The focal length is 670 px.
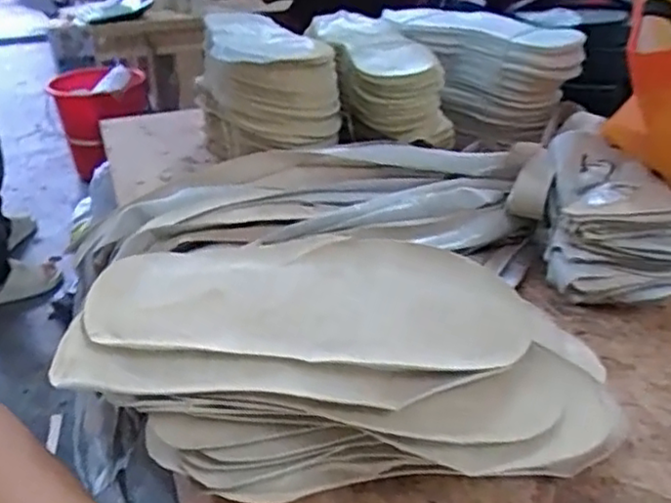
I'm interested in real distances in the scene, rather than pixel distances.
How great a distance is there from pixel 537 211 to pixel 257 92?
0.275m

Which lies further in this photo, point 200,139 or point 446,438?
point 200,139

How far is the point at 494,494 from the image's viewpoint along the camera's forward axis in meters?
0.377

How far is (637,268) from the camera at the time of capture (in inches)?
19.65

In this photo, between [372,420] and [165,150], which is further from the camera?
[165,150]

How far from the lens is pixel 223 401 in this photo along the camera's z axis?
349mm

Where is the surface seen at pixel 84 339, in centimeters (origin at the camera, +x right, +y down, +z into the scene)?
(-13.9, 4.9, 36.8)

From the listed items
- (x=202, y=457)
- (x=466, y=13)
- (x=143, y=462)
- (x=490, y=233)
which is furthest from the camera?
(x=466, y=13)

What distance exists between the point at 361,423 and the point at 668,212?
0.303 metres

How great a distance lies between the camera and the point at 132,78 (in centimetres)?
245.4

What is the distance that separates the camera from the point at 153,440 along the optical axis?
14.22 inches

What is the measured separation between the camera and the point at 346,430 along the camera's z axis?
1.175 ft

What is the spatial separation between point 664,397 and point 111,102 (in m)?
2.176

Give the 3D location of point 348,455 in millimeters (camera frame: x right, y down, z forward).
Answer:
(7, 112, 371)

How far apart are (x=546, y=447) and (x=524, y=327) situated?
0.074 meters

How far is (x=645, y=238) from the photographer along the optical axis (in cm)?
49.2

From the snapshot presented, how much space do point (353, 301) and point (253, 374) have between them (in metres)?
0.072

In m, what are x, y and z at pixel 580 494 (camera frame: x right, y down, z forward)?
(0.136, 0.135, 0.378)

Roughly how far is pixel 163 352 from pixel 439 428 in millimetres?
152

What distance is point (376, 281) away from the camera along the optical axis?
1.278 ft

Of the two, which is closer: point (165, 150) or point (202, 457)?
point (202, 457)

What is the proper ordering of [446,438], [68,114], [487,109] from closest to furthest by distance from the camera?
[446,438]
[487,109]
[68,114]

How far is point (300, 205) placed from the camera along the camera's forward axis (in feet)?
1.875
